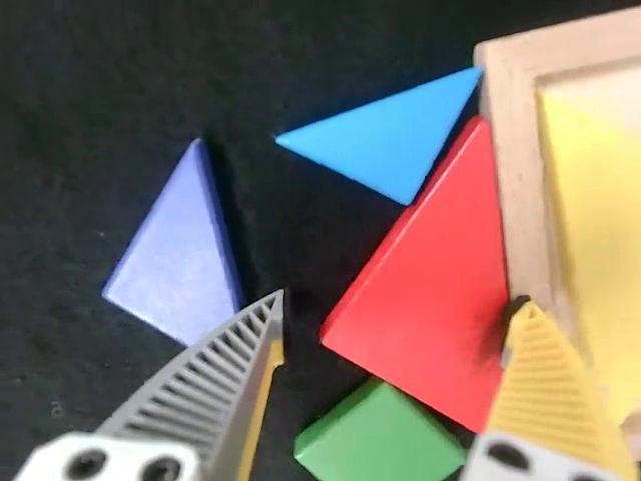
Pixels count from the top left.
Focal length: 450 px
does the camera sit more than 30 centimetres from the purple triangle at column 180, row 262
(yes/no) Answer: no
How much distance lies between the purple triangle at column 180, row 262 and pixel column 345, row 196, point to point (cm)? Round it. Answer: Looks like 4 centimetres.
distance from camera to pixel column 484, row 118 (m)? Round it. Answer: I'd say 0.10 metres.
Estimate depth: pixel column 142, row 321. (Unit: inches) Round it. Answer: Maybe 5 inches.
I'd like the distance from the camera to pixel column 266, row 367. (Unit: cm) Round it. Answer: Its depth is about 10 centimetres.
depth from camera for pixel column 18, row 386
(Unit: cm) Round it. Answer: Maybe 13 centimetres.
